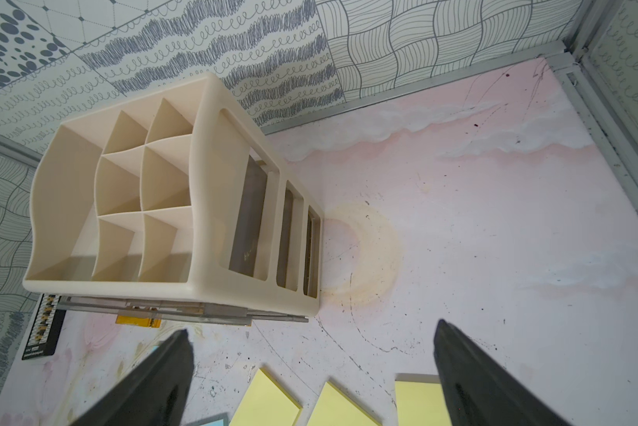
If the image's left-right axis were kept as is, which side of the outermost yellow sticky note at [267, 411] would the thin divider at [119, 166] be on: right or left?
(A) right (B) left

B

Suppose the thin divider at [119, 166] is dragged straight away from the outermost yellow sticky note at [267, 411]. Which way does it move in the camera's view, right or left?
(A) right (B) left

B

